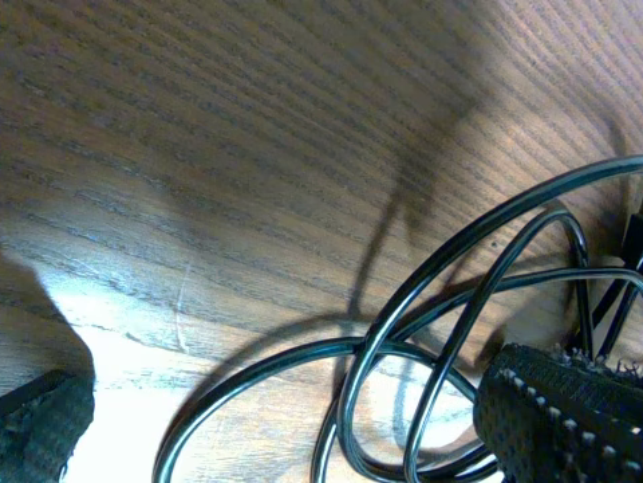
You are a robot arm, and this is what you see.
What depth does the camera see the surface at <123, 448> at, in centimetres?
10.4
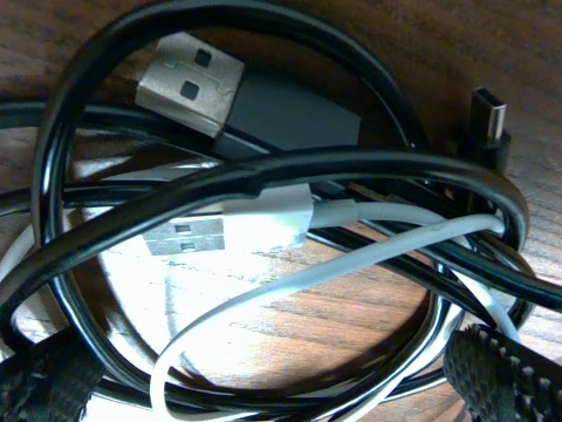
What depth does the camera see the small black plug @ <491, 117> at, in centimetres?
7.6
